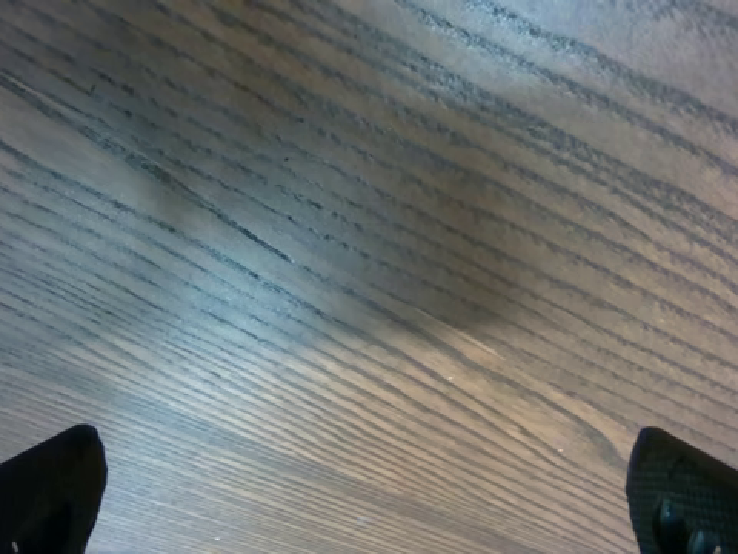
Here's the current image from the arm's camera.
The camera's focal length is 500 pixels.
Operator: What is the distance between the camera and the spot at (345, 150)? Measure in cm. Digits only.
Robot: 10.7
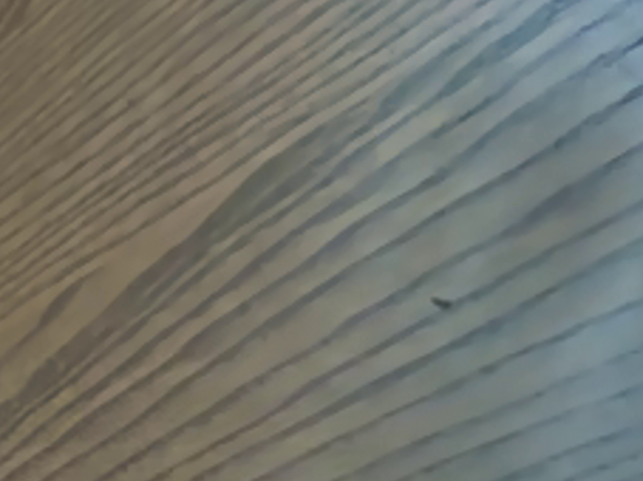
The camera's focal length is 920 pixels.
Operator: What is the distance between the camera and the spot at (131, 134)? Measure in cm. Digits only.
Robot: 27.4
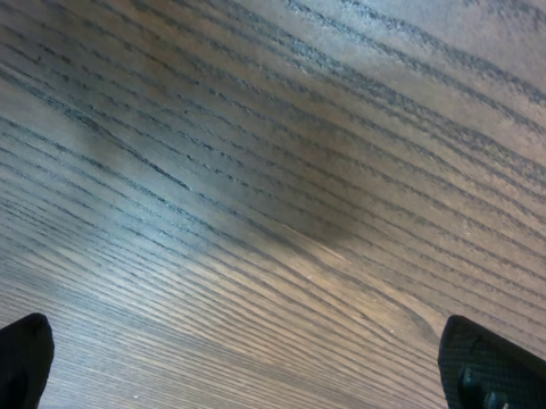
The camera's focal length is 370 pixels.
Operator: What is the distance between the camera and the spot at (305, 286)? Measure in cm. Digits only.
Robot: 15.2
